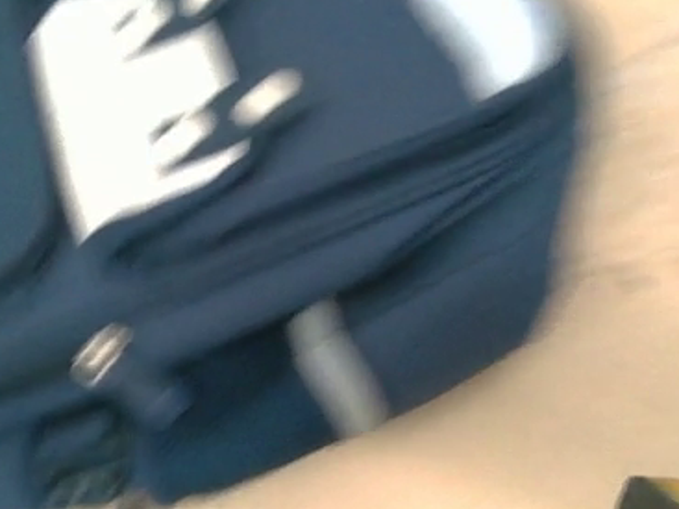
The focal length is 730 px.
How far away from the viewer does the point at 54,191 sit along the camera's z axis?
0.25 meters

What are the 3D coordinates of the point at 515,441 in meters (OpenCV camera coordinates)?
(0.066, 0.071, 0.285)

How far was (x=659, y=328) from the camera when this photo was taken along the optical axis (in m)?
0.30

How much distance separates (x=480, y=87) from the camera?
26.4 centimetres

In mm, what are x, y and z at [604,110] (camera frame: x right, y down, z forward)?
(120, -66, 346)

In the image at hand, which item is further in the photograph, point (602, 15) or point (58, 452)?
point (602, 15)

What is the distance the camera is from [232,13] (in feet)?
0.94

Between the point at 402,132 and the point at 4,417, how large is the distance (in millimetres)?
172

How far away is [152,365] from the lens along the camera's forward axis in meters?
0.25

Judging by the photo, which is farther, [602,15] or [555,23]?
[602,15]

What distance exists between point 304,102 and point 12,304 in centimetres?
12.4

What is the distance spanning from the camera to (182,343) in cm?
25.0

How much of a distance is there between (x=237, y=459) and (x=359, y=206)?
3.78 inches

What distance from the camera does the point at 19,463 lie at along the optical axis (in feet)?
0.80

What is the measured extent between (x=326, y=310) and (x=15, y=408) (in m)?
0.11

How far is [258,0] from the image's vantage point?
288mm

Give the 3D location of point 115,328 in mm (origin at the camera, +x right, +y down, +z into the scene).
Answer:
(-78, 26, 247)

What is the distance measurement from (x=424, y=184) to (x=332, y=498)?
123 mm

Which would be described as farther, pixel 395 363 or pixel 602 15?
pixel 602 15

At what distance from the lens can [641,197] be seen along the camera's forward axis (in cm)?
32.7

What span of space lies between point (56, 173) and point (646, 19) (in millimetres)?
287
